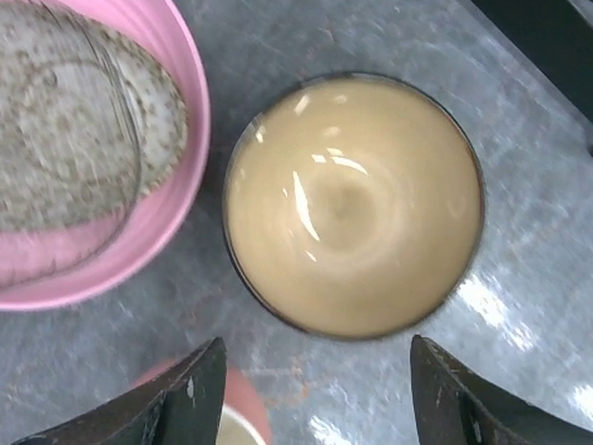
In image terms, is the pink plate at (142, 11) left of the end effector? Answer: yes
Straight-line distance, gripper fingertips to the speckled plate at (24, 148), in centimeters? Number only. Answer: 21.4
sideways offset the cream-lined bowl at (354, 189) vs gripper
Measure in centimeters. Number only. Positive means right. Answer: 2.0
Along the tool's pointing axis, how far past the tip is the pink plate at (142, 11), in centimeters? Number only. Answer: 19.2
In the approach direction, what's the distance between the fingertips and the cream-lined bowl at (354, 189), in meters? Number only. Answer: 0.148
